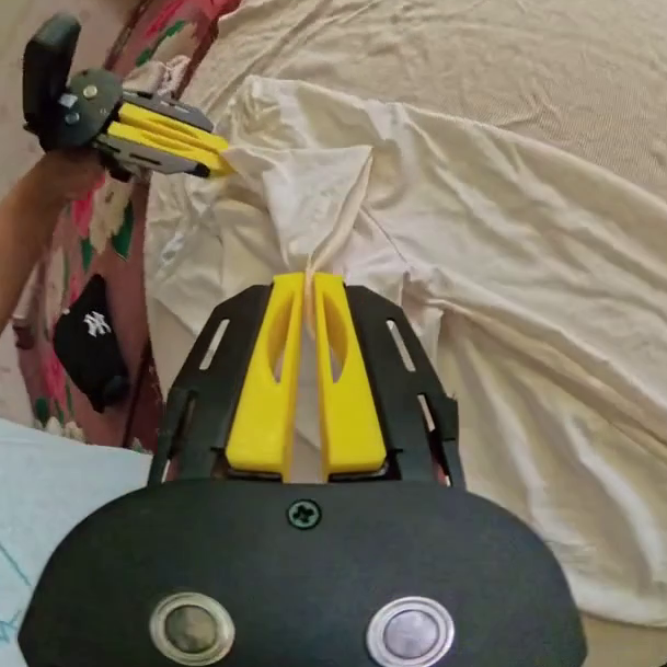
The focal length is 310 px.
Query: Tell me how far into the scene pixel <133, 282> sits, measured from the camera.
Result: 53.2 cm
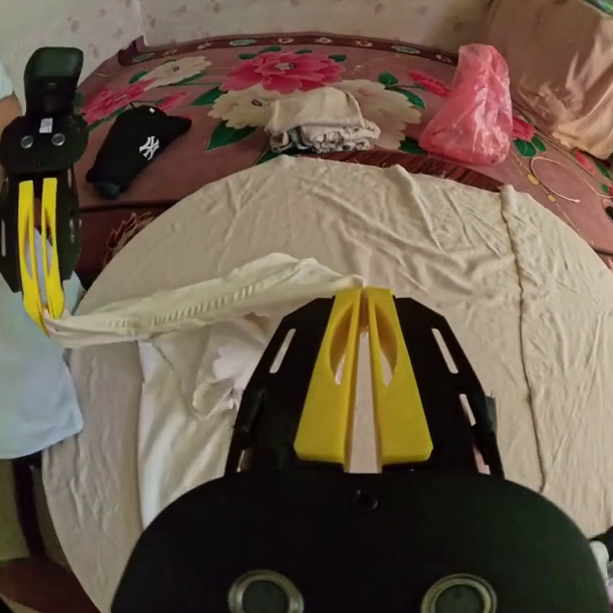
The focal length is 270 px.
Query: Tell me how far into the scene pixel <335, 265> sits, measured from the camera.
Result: 37.9 cm
